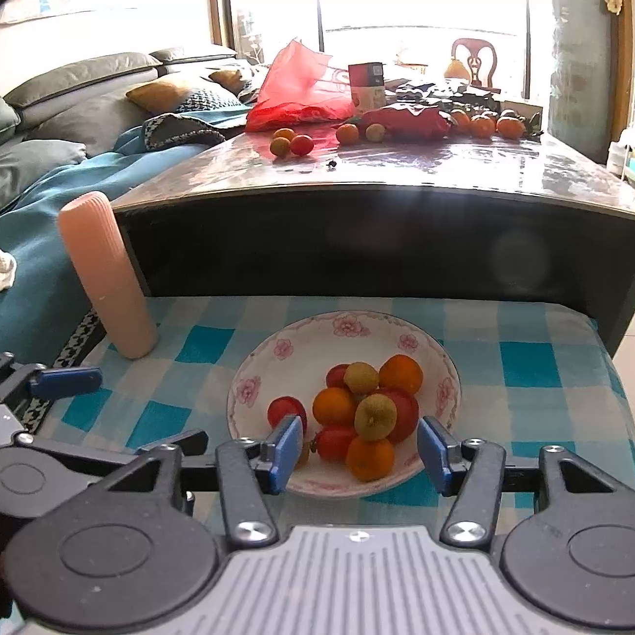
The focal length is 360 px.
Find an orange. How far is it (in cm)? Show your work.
Position in the image: (369, 459)
Edges: (346, 458), (394, 461)
Span in pixels = sqrt((394 - 346)^2 + (461 - 458)^2) = 48 px
True span: about 3.2 cm
Distance from the camera = focal length * true span / span in pixels = 360 * 3.2 / 48 = 24.0 cm
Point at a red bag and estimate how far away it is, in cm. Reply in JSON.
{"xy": [301, 89], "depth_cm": 60.3}
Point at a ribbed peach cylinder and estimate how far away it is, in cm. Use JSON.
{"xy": [92, 239], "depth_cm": 26.2}
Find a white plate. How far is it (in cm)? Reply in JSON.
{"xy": [292, 362], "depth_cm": 32.7}
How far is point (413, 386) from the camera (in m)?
0.28
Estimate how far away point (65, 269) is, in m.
0.32
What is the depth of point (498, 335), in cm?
34.4
